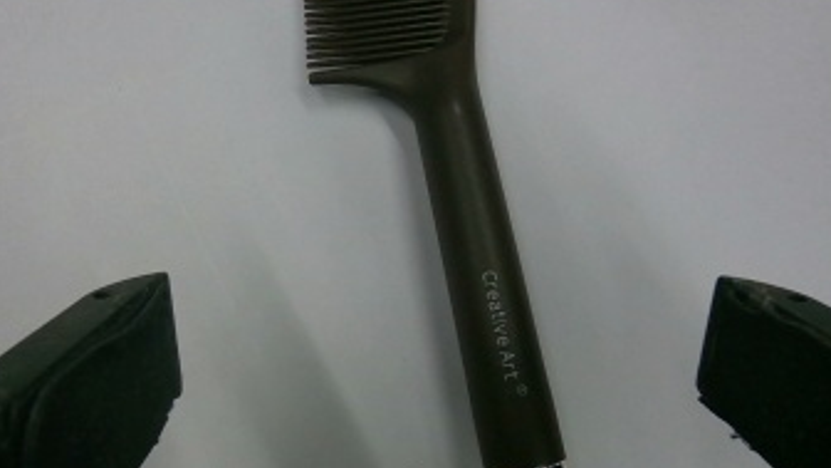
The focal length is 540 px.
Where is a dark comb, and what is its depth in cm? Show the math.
Position in the image: (377, 3)
Opposite edges: (307, 17), (448, 17)
Apparent size = 448 - 307 = 141 px
Physical size ≈ 3.9 cm
Distance = focal length * physical size / apparent size = 540 * 3.9 / 141 = 14.9 cm
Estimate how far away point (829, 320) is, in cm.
7.3
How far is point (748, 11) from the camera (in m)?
0.174
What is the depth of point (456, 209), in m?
0.130
